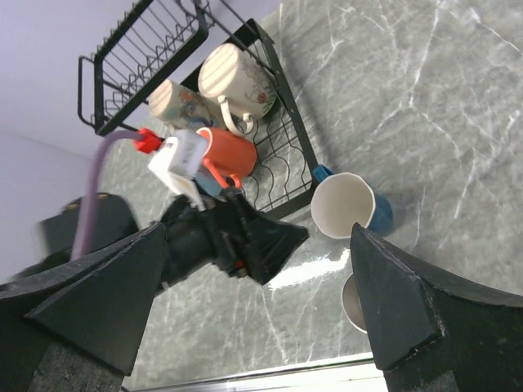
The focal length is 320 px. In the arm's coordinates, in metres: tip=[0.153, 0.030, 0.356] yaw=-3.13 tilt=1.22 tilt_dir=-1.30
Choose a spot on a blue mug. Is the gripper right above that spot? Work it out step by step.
Blue mug: at (348, 204)
Going straight down, the gripper lands at: (424, 263)
Offset right in the picture ≈ -0.064 m
Offset up in the picture ≈ 0.072 m
Picture right, in the arm's axes = (cos(yaw), sin(yaw)) = (cos(-3.13), sin(-3.13)) = (-1.000, -0.012)
Picture up, in the arm's axes = (-sin(yaw), cos(yaw)) = (0.012, -1.000)
Move = offset right · picture right + offset up · picture up = -0.064 · (-1.000, -0.012) + 0.072 · (0.012, -1.000) = (0.065, -0.071) m
Target = tip + move = (0.153, 0.030) + (0.065, -0.071) = (0.218, -0.041) m
Length of the move = √(0.065² + (-0.071)²) = 0.096 m
Lined up (within 0.02 m)? 0.096 ≥ 0.02, so no
